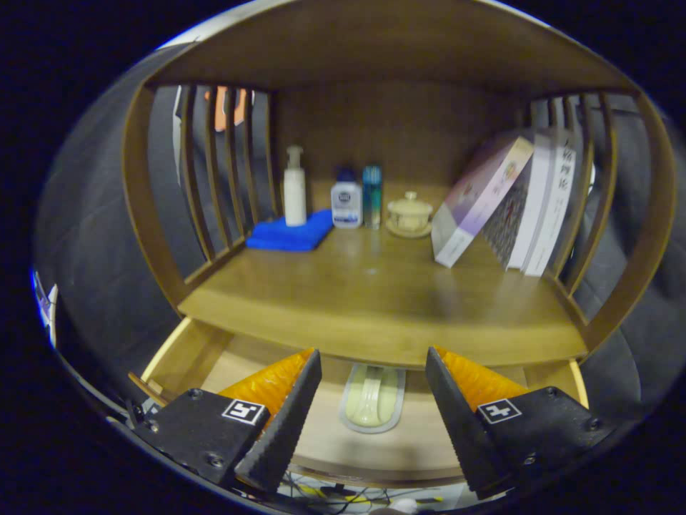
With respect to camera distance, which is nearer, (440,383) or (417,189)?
(440,383)

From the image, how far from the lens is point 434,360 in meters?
0.120

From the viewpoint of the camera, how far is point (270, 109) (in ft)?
1.228

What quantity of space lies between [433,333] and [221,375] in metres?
0.319

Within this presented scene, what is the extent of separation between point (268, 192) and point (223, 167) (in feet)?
1.767

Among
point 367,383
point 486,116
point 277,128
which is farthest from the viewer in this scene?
point 277,128

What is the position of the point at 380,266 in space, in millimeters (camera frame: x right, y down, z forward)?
(54, 15, 333)

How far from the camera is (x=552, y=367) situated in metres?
0.160

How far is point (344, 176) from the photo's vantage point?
1.347ft

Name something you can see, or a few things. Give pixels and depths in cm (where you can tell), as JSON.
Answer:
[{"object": "pale oblong dish", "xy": [371, 404], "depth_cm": 21.6}, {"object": "open drawer", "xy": [185, 357]}]

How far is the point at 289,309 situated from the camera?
26.1cm

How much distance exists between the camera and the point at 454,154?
0.360 metres

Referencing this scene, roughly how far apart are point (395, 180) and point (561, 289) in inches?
14.80

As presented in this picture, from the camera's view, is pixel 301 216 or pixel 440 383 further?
pixel 301 216

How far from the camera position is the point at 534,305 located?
215 mm

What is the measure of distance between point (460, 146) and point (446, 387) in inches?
17.49

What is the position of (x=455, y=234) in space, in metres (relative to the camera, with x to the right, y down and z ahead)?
(0.155, -0.038, 0.291)

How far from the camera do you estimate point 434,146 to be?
0.364 meters
